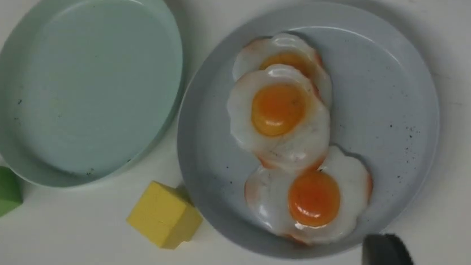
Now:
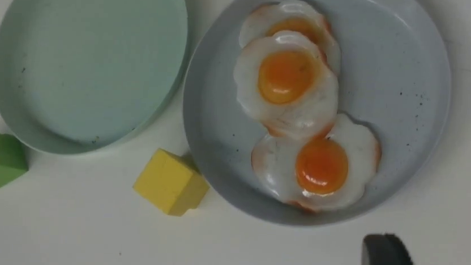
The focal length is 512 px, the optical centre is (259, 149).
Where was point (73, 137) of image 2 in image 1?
[68, 169]
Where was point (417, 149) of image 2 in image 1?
[408, 181]
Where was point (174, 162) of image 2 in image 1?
[168, 195]
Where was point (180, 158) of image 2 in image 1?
[174, 190]
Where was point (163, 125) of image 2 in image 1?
[159, 156]
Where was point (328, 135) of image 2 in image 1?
[320, 167]
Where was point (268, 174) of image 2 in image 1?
[261, 206]
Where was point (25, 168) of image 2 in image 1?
[20, 201]
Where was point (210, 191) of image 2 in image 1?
[203, 223]
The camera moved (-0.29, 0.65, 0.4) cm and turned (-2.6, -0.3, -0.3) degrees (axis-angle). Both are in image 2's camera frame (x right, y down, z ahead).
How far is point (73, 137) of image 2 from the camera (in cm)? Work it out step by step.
Match in image 1: (68, 169)
Lens distortion: small
With the camera's turn undone = (68, 169) rotated by (2.6, 0.3, 0.3) degrees = (71, 145)
Shift in y = 145 − 137 = 8 px, too small to triangulate
Estimated depth ≈ 42.6 cm
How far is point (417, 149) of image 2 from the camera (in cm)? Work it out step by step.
Match in image 1: (408, 181)
Lens distortion: small
With the camera's turn undone = (408, 181) rotated by (2.6, 0.3, 0.3) degrees = (411, 159)
Shift in y = 159 − 149 = 10 px
Pixels from centre = 159 − 149 = 10 px
Depth = (focal length × move down − pixels from centre × move ahead) ÷ shift = (512 × 0.65 − 10 × 0.4) ÷ 10 = (332.8 − 4) ÷ 10 = 328.8 ÷ 10 = 32.9 cm
